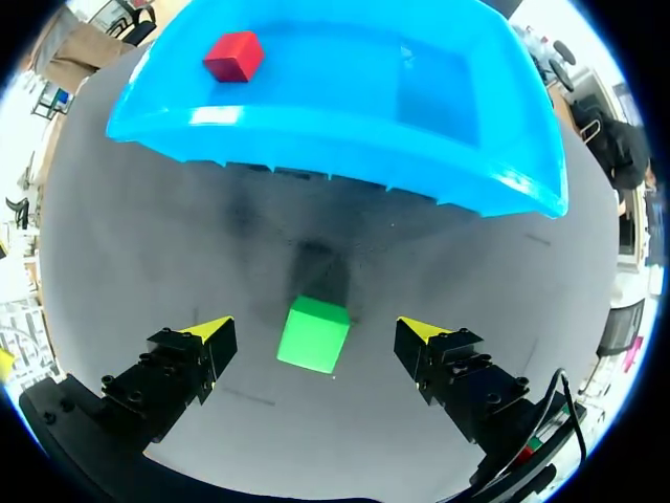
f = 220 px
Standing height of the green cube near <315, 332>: 2.9 centimeters.
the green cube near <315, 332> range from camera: 10.0 centimeters.
